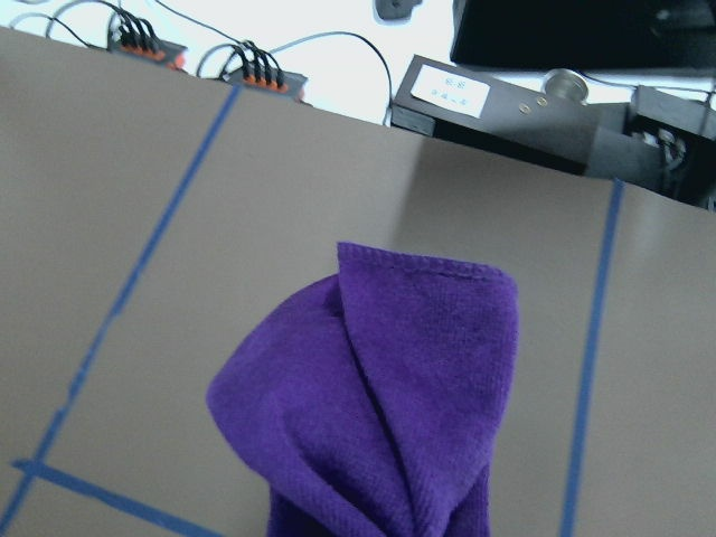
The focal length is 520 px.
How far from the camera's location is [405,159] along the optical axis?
517 mm

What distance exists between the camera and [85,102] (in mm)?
550

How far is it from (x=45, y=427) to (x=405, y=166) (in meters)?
0.390

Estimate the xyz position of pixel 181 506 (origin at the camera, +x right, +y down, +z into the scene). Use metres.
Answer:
(-0.135, 0.182, 0.392)

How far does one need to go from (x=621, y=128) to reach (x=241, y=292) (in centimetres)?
46.4

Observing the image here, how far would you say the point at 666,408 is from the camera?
0.419 metres

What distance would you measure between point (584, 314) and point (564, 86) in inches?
11.82

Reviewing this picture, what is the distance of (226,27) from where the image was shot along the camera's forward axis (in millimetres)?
729

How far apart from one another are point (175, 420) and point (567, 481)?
0.312 meters

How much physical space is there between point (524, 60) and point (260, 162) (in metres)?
0.280

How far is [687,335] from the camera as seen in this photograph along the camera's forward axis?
443 millimetres

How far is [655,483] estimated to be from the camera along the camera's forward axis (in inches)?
15.59

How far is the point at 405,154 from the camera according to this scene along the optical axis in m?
0.520

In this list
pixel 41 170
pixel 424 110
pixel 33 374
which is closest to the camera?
pixel 33 374

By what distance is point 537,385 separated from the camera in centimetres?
42.7

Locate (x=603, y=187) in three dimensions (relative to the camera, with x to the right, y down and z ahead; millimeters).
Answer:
(237, -77, 501)

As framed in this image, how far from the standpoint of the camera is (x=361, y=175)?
511mm

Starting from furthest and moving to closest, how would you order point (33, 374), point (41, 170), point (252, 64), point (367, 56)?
point (367, 56) → point (252, 64) → point (41, 170) → point (33, 374)

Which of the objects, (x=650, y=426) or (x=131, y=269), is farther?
(x=131, y=269)

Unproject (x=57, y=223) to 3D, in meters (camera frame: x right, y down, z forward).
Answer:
(-0.287, -0.042, 0.492)

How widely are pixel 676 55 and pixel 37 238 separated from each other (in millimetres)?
628

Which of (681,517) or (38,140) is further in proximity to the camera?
(38,140)

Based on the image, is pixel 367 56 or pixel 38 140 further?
pixel 367 56
